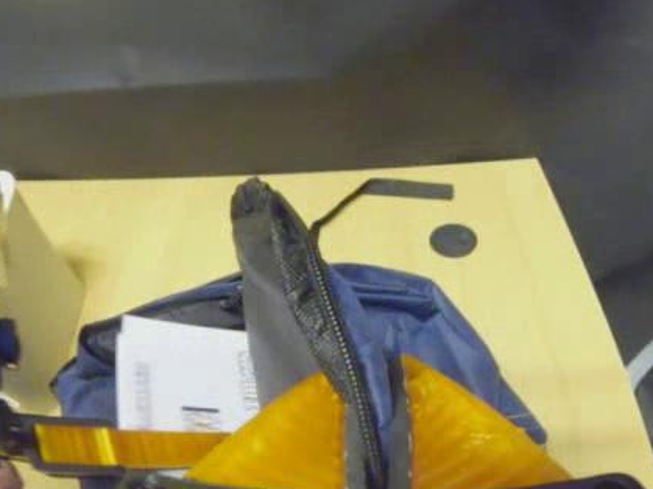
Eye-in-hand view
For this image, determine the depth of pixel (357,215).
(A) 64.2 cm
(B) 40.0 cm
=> (A)
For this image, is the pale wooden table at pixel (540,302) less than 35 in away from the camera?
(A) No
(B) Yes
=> (B)
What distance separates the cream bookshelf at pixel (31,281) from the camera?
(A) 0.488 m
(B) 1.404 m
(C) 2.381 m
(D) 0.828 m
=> (A)
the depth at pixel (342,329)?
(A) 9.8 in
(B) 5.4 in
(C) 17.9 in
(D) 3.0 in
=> (B)
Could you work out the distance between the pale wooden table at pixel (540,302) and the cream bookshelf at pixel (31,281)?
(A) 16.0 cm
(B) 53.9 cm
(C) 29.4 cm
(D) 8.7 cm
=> (B)
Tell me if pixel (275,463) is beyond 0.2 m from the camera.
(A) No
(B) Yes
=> (A)
